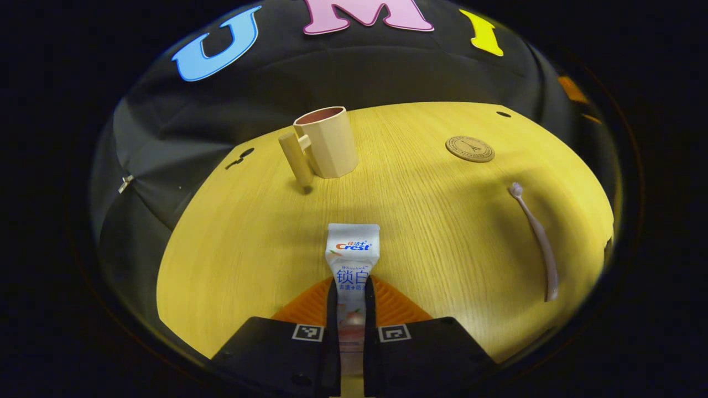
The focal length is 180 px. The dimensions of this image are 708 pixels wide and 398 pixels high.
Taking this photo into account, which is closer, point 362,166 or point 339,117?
point 339,117

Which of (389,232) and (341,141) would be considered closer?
(389,232)

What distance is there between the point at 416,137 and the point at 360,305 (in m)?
0.32

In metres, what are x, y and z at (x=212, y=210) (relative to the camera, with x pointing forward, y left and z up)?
(0.282, 0.294, -0.017)

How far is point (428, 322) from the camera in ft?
0.21

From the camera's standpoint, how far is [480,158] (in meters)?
0.22

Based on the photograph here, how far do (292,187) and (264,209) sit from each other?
59mm

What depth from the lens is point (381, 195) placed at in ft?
0.71

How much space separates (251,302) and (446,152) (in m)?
0.36

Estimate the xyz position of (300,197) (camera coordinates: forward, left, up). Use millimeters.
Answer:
(248, 76, 10)

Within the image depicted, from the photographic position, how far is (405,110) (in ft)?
1.37

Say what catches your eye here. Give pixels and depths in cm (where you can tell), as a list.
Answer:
- white toothpaste tube [352,249]: 14.4 cm
- pale toothbrush [543,240]
- round brown coaster [469,148]: 24.5 cm
- beige cup [327,141]: 21.7 cm
- wooden desktop [249,249]: 19.7 cm

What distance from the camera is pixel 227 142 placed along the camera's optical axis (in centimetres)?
50.4

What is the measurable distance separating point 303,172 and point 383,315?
0.639 feet

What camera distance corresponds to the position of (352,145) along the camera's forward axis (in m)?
0.25

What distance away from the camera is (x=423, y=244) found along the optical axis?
15.9cm

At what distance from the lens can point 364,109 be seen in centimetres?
47.5

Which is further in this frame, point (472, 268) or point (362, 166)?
point (362, 166)
